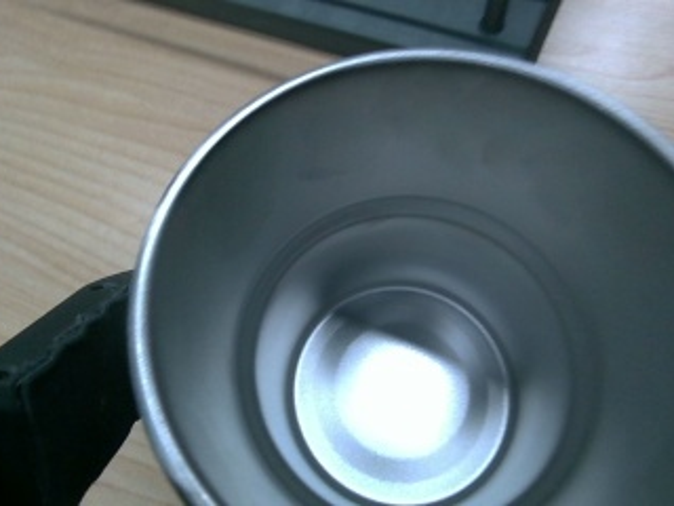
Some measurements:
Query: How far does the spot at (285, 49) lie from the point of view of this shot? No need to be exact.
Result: 20 centimeters
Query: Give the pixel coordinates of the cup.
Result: (449, 285)
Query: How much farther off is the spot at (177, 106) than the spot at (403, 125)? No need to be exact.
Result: 11 centimeters
